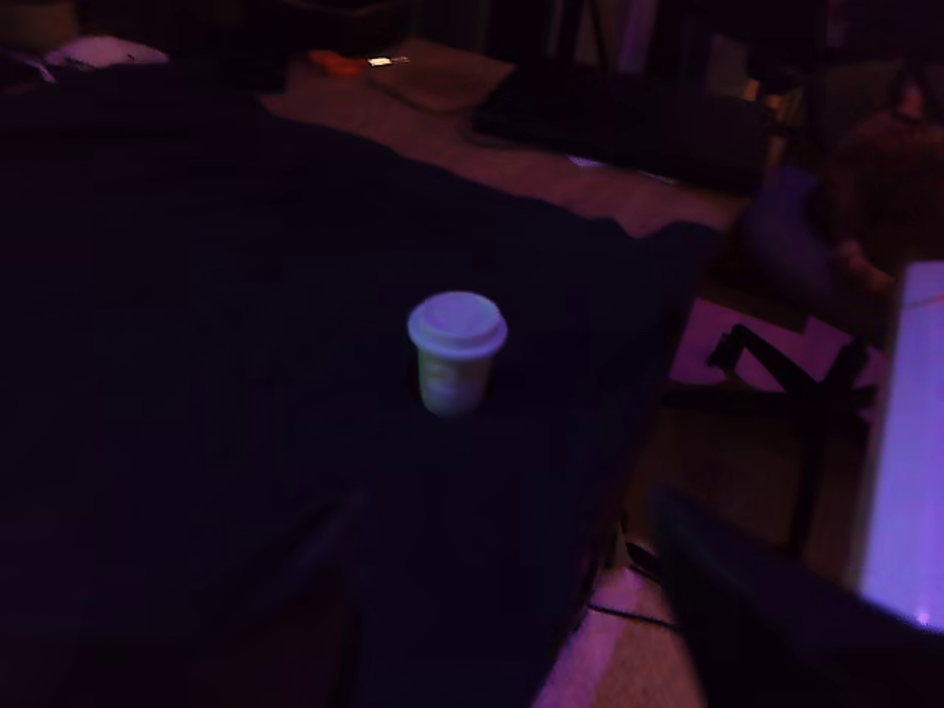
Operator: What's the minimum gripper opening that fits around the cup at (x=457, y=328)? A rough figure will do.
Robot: My estimate is 0.03 m.
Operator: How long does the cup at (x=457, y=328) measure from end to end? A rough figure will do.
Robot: close to 0.05 m
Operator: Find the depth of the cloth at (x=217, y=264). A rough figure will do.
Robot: 0.33 m, roughly.
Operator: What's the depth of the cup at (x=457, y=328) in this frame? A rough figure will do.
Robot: Close to 0.24 m.
